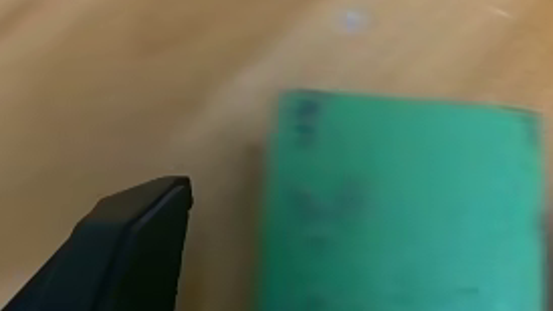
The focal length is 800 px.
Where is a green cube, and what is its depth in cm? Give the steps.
Location: (400, 241)
Edge pixels: (263, 229), (543, 250)
Apparent size = √((543 − 263)² + (250 − 229)²) = 281 px
Real size ≈ 3.8 cm
Distance = focal length × real size ÷ apparent size = 800 × 3.8 ÷ 281 = 10.8 cm
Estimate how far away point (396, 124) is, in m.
0.11
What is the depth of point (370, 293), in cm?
10.5
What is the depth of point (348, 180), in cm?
10.9
